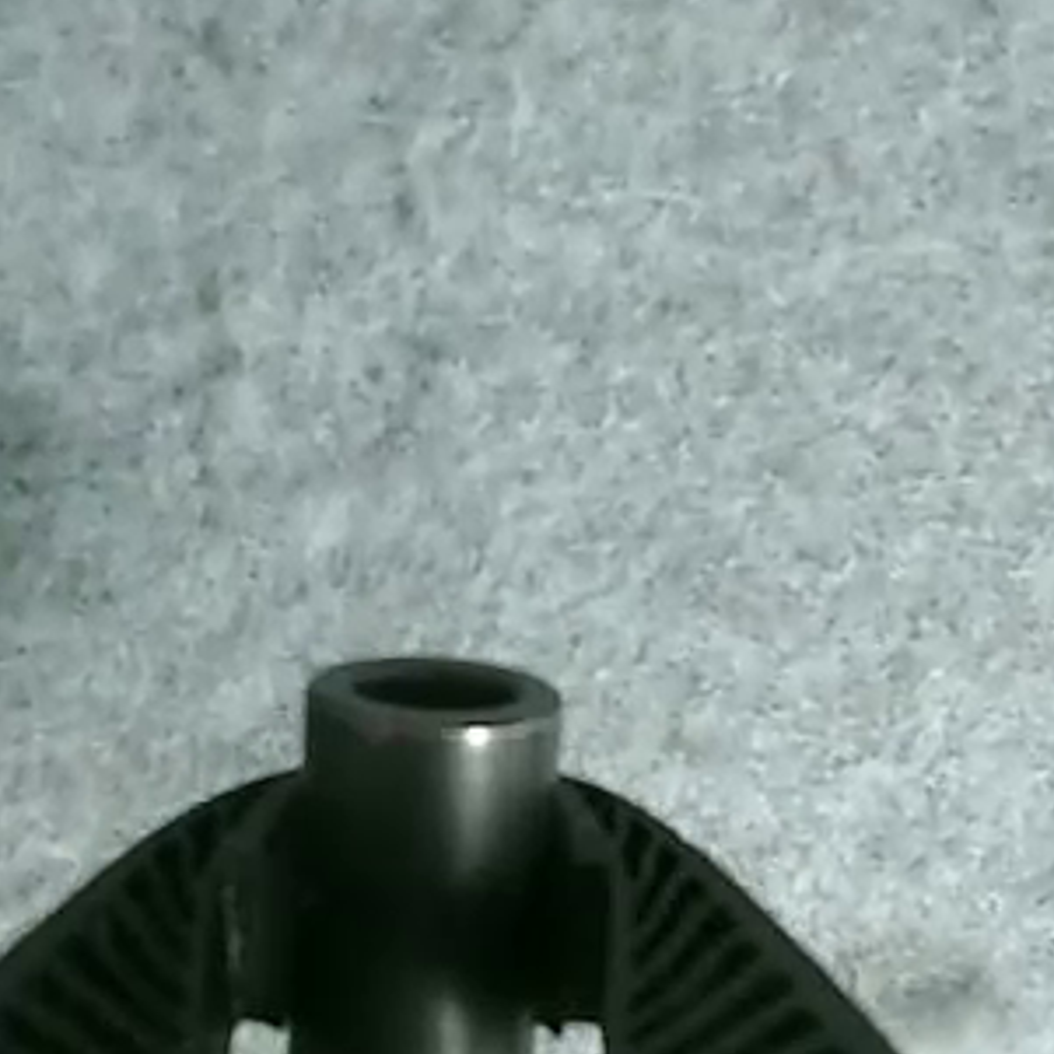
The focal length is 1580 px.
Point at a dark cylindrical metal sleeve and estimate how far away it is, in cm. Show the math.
Pixel: (418, 828)
Endpoints: (294, 923), (528, 933)
Apparent span = √((528 - 294)² + (933 - 923)²) = 234 px
Physical span ≈ 1.8 cm
Depth = focal length · physical span / apparent span = 1580 · 1.8 / 234 = 12.2 cm
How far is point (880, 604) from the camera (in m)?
0.211
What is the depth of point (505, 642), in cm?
20.0
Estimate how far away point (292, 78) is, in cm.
19.5
